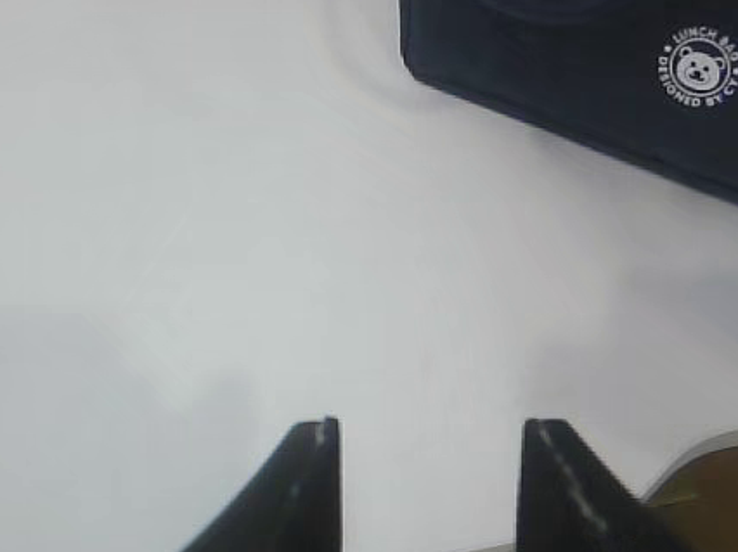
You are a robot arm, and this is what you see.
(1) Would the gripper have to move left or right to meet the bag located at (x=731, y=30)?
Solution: The bag located at (x=731, y=30)? right.
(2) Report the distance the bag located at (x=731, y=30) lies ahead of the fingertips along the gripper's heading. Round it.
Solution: The bag located at (x=731, y=30): 24 centimeters.
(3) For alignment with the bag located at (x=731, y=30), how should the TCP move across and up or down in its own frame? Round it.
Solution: Shift 12 centimeters right and 4 centimeters up.
